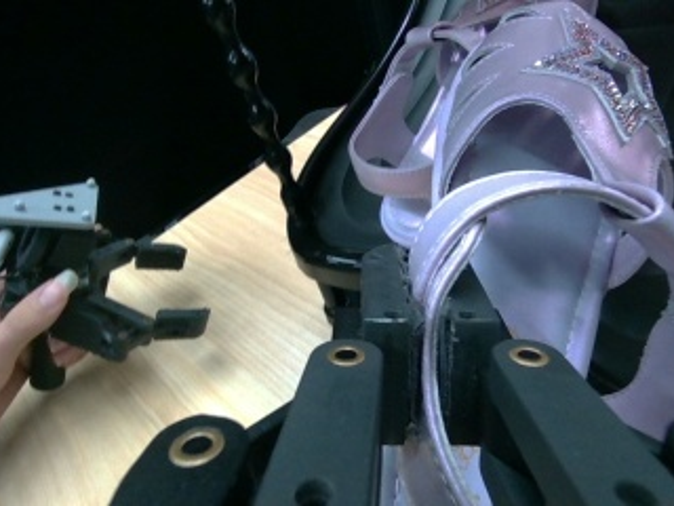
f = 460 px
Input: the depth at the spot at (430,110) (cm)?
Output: ~27.0 centimeters.
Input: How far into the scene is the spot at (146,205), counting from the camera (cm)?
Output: ~103.9 centimeters.
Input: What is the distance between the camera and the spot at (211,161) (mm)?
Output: ~1110 millimeters.
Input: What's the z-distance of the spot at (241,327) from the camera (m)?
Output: ~0.389 meters.
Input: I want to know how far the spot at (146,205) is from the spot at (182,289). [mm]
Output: ~667 millimeters.
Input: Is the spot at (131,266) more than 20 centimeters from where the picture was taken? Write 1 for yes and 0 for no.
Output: 1
